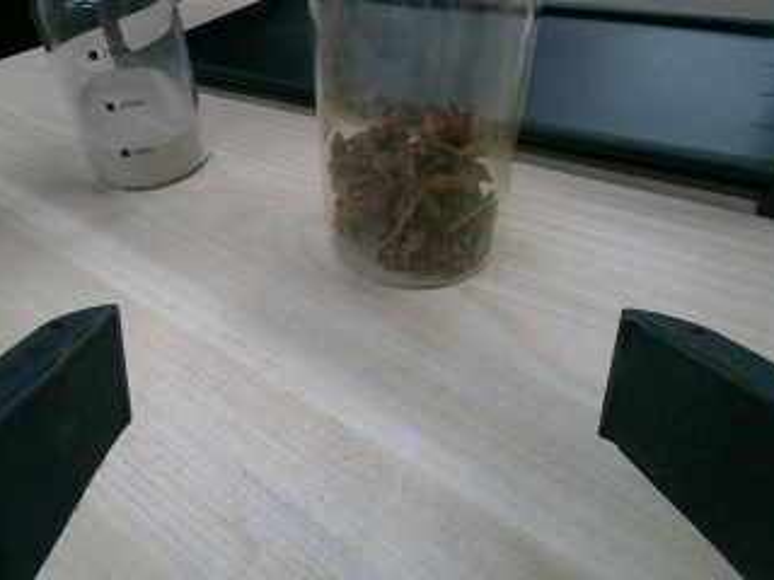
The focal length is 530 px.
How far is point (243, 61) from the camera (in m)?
0.352
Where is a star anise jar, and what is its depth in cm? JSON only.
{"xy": [422, 59], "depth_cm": 14.2}
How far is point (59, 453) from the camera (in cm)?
7.0
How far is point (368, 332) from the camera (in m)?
0.172
